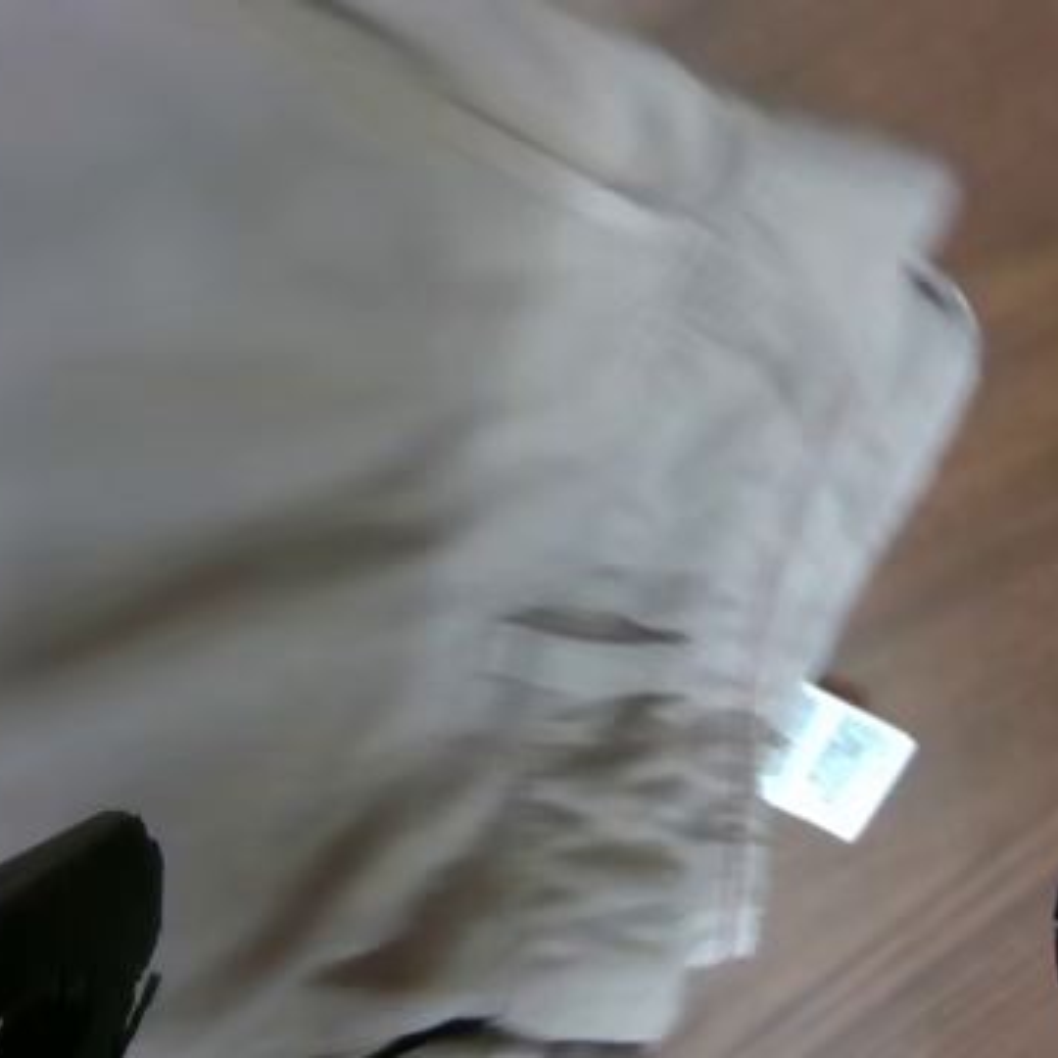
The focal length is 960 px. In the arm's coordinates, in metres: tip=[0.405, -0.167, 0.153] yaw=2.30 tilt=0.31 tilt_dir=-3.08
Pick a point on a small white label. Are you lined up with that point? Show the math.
Small white label: at (833, 774)
Going straight down, the gripper lands at: (497, 538)
Offset right in the image ≈ 0.096 m
Offset up in the image ≈ -0.075 m
Image right, in the arm's axes = (cos(yaw), sin(yaw)) = (cos(2.30), sin(2.30)) = (-0.666, 0.746)
Image up, in the arm's axes = (-sin(yaw), cos(yaw)) = (-0.746, -0.666)
Move = offset right · image right + offset up · image up = 0.096 · (-0.666, 0.746) + (-0.075) · (-0.746, -0.666) = (-0.008, 0.122) m
Target = tip + move = (0.405, -0.167) + (-0.008, 0.122) = (0.397, -0.045) m
Length of the move = √((-0.008)² + 0.122²) = 0.122 m
Lined up (within 0.02 m)? 0.122 ≥ 0.02, so no
